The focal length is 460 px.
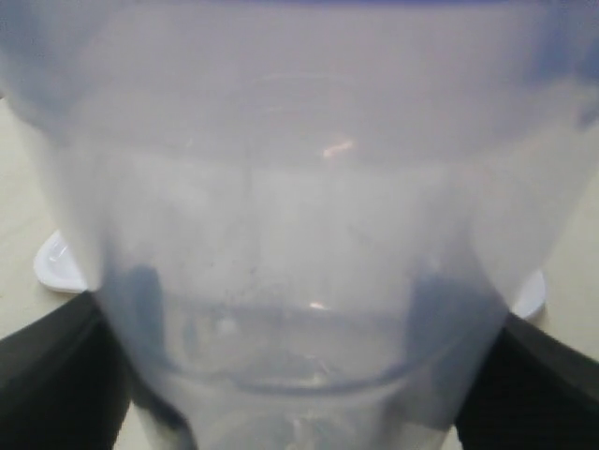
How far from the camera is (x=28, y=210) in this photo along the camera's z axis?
0.308m

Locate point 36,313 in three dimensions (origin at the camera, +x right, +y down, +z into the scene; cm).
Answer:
(-12.8, 5.4, 22.9)

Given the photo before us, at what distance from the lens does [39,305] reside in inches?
9.23

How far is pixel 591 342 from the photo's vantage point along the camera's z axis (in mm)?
194

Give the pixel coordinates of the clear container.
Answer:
(299, 205)

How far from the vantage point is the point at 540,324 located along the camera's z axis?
20.3cm

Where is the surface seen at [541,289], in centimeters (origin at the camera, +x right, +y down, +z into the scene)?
(11.3, 3.9, 21.6)

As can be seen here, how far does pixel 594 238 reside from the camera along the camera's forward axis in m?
0.246

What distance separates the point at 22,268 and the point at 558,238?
0.293 metres

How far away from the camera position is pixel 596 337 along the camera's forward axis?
0.196 m

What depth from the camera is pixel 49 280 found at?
24.5 cm

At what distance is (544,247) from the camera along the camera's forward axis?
0.801 ft
